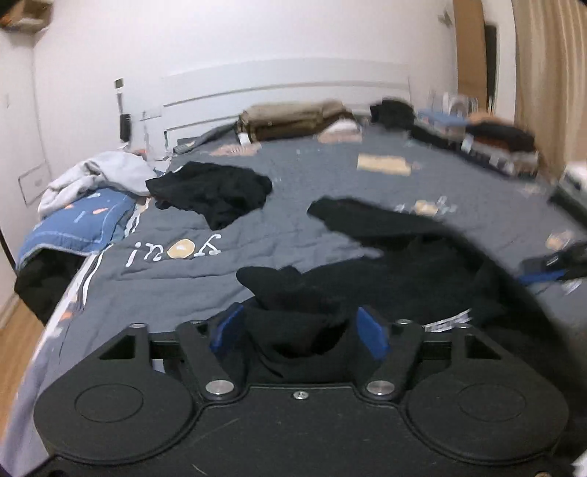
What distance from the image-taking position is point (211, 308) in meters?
0.371

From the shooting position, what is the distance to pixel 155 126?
1.497 metres

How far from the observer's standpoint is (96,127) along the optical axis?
1.381m

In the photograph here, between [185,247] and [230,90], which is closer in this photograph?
[185,247]

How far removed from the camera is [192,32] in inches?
49.02

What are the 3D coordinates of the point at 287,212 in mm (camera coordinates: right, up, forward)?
(-31, 70, 630)

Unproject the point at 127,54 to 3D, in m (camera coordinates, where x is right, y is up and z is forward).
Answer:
(-1.147, 1.242, 1.201)

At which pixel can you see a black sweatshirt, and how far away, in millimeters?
[403, 278], 332 millimeters

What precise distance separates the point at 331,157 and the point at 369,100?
98.3 cm

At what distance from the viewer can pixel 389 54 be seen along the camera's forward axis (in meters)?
1.551

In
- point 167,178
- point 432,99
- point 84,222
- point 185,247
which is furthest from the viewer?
point 432,99

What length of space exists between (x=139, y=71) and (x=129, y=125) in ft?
1.256

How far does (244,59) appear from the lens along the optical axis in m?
1.413

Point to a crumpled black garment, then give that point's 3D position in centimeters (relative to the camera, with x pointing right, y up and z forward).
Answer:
(213, 191), at (-22.4, 13.1, 66.5)

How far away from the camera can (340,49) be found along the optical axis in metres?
1.487

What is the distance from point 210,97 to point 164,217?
1.197 metres

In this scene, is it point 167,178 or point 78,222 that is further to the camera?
point 167,178

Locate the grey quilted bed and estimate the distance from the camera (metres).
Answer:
[312,184], 0.795 metres

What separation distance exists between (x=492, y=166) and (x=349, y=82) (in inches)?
45.86

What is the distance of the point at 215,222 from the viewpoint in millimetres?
576

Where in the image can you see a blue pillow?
(76, 223)
